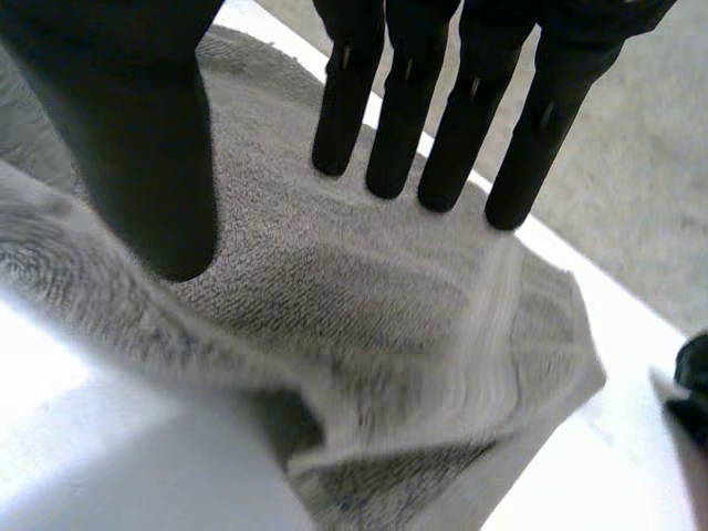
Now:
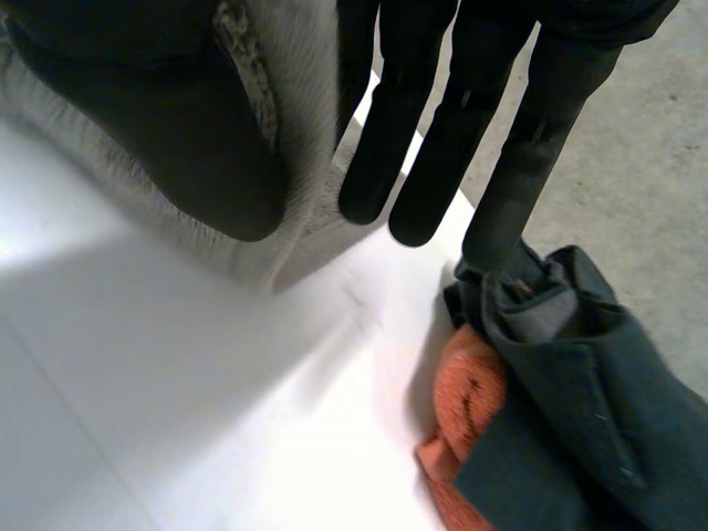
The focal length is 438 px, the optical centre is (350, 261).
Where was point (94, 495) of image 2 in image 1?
out of view
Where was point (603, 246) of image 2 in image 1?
out of view
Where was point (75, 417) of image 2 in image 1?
out of view
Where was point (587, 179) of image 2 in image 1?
out of view
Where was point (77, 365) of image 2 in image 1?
out of view
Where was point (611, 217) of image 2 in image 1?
out of view
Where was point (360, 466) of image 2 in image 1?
out of view
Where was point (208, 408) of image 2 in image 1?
out of view
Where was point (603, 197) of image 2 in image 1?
out of view
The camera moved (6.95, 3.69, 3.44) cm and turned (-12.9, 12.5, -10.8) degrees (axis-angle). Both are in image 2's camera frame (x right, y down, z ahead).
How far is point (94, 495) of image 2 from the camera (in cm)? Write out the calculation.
In image 1: out of view, so can't triangulate
Depth ~ 12.1 cm
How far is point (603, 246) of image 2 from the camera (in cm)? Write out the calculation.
In image 1: out of view, so can't triangulate
Depth ~ 54.7 cm
